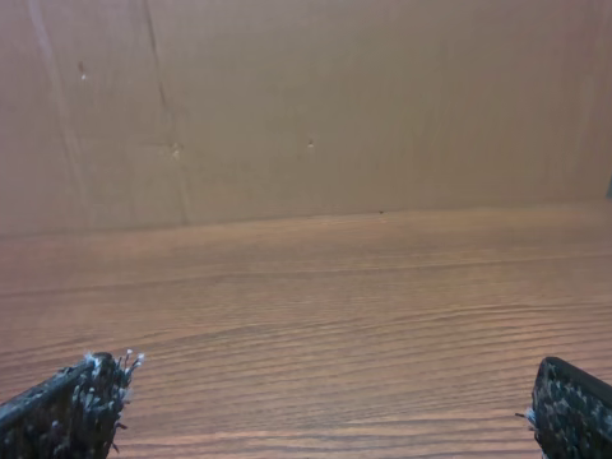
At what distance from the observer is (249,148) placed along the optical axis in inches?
23.47

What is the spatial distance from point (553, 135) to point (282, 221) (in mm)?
423

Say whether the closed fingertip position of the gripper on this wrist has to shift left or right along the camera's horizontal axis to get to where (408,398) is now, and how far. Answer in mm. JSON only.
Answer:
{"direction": "right", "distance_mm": 72}

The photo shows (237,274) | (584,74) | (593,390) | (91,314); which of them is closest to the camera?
(593,390)

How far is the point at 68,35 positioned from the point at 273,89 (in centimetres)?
26.3

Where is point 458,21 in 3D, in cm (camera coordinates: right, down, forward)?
(19.9, -27.3, 52.4)

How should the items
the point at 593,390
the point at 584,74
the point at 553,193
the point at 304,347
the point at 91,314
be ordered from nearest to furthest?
the point at 593,390, the point at 304,347, the point at 91,314, the point at 584,74, the point at 553,193

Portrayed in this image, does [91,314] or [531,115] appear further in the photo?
[531,115]

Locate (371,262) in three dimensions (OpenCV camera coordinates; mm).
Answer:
(80, 39, 499)

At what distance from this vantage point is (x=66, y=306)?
1.528 ft

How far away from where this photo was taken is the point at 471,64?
0.55 metres

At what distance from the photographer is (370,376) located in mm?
334

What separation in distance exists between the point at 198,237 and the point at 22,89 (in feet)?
0.97

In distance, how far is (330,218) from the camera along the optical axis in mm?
621

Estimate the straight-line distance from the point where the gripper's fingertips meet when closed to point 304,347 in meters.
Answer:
0.29

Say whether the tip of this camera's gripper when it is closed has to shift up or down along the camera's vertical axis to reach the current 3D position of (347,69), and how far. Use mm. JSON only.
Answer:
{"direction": "up", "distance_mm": 249}

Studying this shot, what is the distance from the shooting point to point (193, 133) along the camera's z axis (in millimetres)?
588

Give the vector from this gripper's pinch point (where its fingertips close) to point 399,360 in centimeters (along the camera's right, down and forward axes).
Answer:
(7.4, 7.7, 25.4)

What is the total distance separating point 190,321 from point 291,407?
15.3cm

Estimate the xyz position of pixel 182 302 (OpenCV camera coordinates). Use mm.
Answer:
(-130, 78, 452)

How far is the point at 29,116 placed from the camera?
1.902 feet

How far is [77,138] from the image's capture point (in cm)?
59.1

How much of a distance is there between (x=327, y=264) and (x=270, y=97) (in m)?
0.24

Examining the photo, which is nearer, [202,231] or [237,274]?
[237,274]

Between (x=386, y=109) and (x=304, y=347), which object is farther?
(x=386, y=109)

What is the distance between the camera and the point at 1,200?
0.63 metres

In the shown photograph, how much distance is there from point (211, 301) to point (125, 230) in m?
0.27
